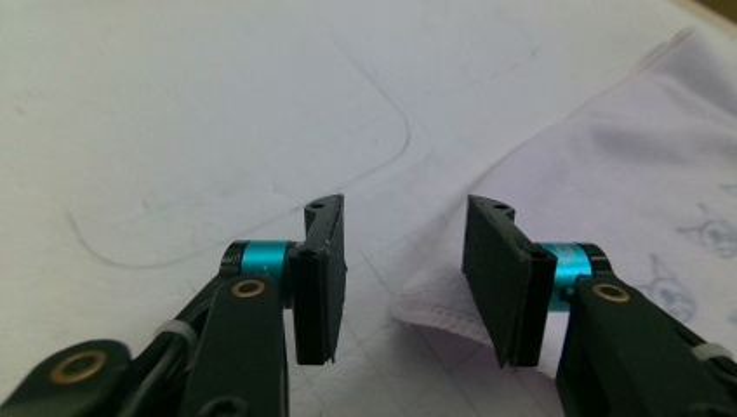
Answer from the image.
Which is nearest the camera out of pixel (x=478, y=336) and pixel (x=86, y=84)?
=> pixel (x=478, y=336)
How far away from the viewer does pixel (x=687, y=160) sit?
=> approximately 205 mm
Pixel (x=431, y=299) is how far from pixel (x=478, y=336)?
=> approximately 17 mm
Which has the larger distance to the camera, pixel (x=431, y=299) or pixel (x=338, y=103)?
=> pixel (x=338, y=103)
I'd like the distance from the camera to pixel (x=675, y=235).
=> approximately 175 mm
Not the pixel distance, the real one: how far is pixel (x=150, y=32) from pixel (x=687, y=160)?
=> approximately 296 mm
